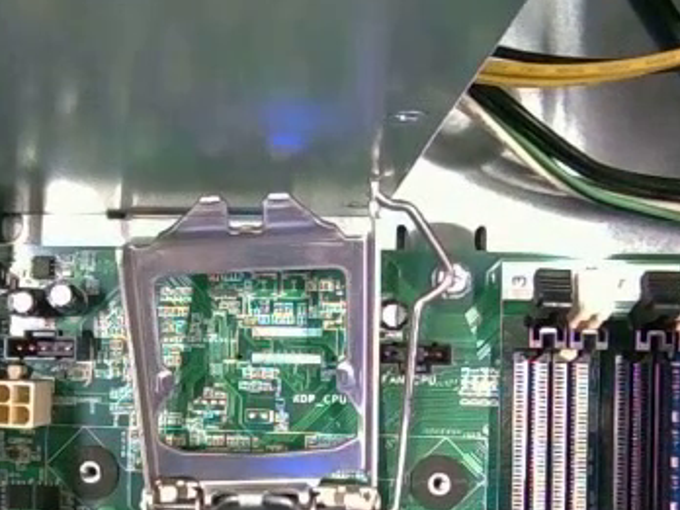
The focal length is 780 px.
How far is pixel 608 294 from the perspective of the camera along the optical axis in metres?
0.153

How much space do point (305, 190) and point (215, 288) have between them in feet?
0.102

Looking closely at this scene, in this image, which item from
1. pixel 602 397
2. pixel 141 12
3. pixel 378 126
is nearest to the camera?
pixel 141 12

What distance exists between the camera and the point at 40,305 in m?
0.157

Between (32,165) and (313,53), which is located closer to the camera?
(313,53)

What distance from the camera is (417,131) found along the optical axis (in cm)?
11.2

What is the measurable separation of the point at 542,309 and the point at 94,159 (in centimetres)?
8.8

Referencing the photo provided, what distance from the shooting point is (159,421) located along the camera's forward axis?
0.160m

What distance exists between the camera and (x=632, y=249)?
180 millimetres

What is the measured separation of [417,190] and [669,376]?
6.4 cm

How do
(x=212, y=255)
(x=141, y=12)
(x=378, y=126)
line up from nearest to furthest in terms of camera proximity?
(x=141, y=12)
(x=378, y=126)
(x=212, y=255)

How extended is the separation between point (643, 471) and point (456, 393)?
0.130 feet

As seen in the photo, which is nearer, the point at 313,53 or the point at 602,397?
the point at 313,53

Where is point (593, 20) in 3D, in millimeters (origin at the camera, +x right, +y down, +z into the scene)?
(56, -52, 189)

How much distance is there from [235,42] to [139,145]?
4.4cm

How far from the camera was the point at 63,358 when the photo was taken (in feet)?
0.528

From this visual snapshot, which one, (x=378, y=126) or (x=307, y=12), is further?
(x=378, y=126)

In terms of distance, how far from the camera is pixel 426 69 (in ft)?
0.290

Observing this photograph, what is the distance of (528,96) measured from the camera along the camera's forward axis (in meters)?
0.185

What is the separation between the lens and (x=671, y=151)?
187 mm

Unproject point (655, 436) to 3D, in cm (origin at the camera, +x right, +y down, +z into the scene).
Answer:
(6.3, 3.7, 16.2)

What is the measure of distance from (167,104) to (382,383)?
88 mm

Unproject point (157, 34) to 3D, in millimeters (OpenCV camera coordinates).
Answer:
(-18, -22, 77)
